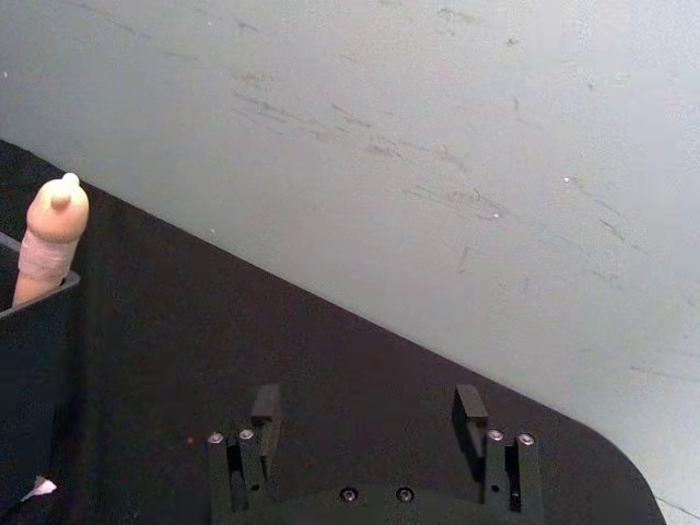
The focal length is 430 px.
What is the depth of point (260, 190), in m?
0.440
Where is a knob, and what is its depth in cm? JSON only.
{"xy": [53, 236], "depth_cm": 14.3}
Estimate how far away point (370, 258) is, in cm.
43.2
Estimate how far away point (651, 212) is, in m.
0.350
